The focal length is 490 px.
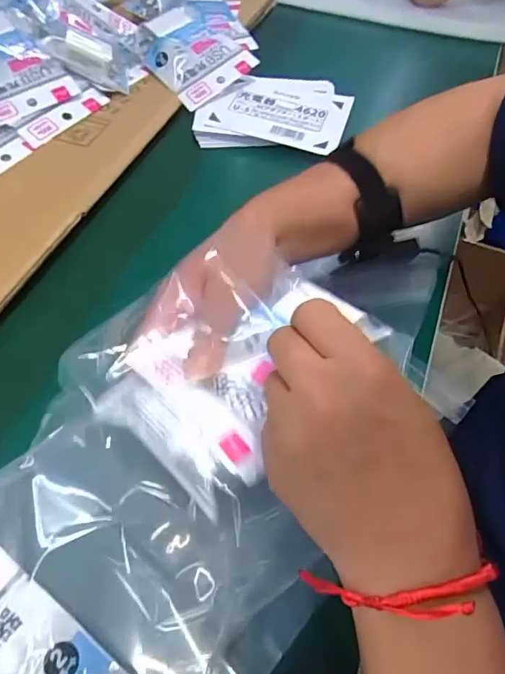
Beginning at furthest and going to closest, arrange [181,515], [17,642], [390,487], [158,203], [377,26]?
[377,26] → [158,203] → [181,515] → [17,642] → [390,487]

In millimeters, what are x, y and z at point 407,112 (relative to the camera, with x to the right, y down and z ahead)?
(114, -164, 353)

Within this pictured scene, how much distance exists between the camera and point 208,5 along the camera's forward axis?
1.944ft

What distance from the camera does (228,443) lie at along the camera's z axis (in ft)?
0.799

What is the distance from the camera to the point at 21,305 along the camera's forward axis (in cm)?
38.9

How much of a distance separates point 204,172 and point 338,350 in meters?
0.360

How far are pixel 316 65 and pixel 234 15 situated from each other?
0.403 feet

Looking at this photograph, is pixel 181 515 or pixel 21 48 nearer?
pixel 181 515

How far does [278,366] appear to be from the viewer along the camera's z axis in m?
0.222

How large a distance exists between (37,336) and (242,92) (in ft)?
1.124

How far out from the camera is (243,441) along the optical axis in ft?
0.813

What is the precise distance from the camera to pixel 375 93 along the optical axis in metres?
0.687

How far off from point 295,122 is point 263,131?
38 millimetres

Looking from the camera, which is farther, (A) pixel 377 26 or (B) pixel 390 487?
(A) pixel 377 26

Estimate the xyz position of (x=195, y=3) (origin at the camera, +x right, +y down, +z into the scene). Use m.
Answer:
(-0.068, -0.404, 0.589)

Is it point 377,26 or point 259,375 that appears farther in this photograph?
point 377,26

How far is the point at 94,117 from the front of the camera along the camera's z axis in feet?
1.641

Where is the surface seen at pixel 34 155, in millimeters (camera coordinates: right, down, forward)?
(-208, -173, 469)

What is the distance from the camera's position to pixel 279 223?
324 mm

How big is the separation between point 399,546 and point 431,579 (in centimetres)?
1.8

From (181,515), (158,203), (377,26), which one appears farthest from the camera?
(377,26)

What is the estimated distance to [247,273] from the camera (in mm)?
321

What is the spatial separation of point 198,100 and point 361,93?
0.902ft
